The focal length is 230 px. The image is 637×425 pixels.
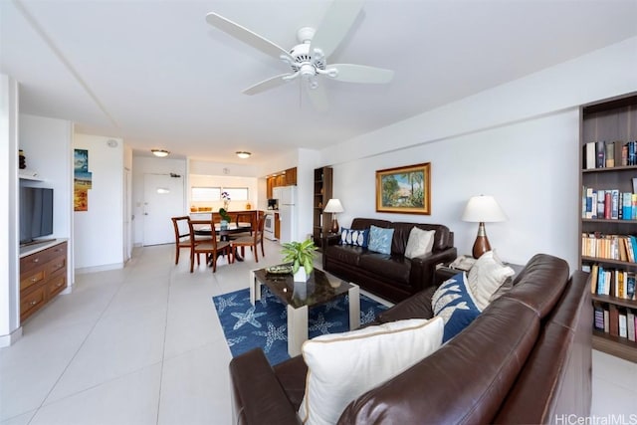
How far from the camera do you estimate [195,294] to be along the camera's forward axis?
10.0 feet

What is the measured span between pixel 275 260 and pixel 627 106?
4754 millimetres

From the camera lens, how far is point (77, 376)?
5.40ft

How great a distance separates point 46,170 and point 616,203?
595 cm

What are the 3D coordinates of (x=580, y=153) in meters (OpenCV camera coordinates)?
(2.15, -0.48, 1.91)

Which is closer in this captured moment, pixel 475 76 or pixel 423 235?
pixel 475 76

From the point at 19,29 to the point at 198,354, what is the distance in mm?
2641

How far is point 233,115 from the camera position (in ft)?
10.6

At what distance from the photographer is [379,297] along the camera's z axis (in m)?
2.92

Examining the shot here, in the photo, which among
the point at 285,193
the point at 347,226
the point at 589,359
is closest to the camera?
the point at 589,359

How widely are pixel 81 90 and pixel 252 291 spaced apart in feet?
9.18

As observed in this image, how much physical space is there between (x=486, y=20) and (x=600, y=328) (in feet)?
8.46

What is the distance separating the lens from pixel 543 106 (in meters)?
2.20

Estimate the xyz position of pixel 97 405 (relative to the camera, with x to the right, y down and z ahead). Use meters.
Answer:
(-1.36, 1.19, 1.43)

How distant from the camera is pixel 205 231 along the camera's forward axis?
14.1ft

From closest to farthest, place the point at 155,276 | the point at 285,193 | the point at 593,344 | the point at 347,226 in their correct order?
the point at 593,344 < the point at 155,276 < the point at 347,226 < the point at 285,193

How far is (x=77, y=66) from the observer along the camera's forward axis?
204 centimetres

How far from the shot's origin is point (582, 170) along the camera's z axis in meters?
1.89

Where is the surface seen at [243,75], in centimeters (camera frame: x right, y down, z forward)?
(-71, -130, 219)

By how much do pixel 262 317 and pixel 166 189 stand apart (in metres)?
5.45

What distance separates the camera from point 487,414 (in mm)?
496

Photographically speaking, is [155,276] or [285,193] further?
[285,193]
